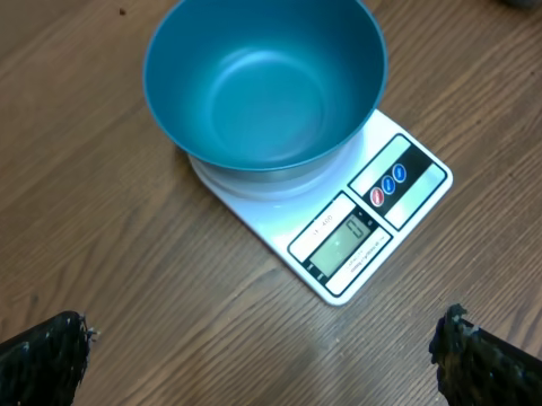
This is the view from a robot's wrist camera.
* **3D distance between the blue bowl at pixel [264, 84] and the scale at pixel [356, 230]:** 146 millimetres
* **the blue bowl at pixel [264, 84] distance from viewpoint:** 316 millimetres
* **sensor-to-scale at pixel [356, 230] distance:** 293 millimetres
* **measured depth of pixel [483, 140]:** 330 millimetres
* **pixel [482, 50] depth from viewpoint:** 361 millimetres
* **pixel [10, 356] distance to camera:** 68 millimetres
* **closest between pixel [140, 124] and pixel [252, 132]:** pixel [252, 132]
